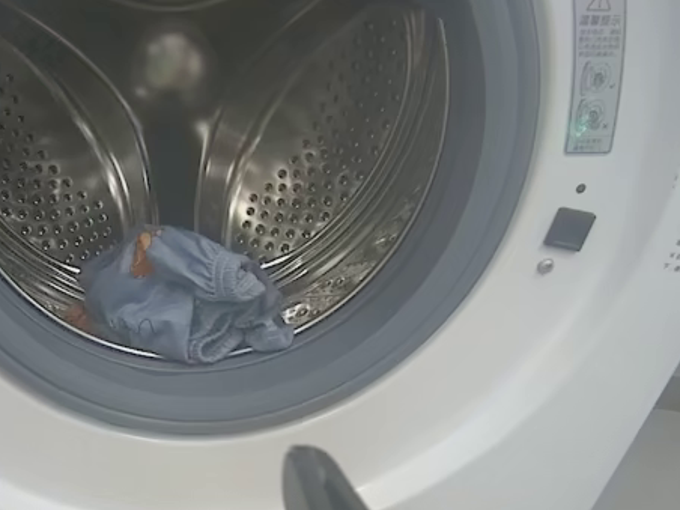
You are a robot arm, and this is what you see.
Report the point-to-point distance between point (x=573, y=23) and point (x=36, y=441). Answer in centimeters. 34.8
How much distance separates the camera from point (x=36, y=441) in centimeters? 39.2
Along the viewing direction, how far away is point (x=57, y=479) in centimeters? 40.4
Is point (x=491, y=86) less than 21 cm from the camera? no
How far does point (x=640, y=357) lie from the point of view of this shot in centimeters? 44.8
Which of point (x=337, y=420) and point (x=573, y=23) is the camera farther from? point (x=337, y=420)
how far apart point (x=337, y=420) and point (x=491, y=86)
Answer in centimeters. 20.0
Now find how far point (x=640, y=357) is from point (x=57, y=479). Answer in centimeters. 33.9
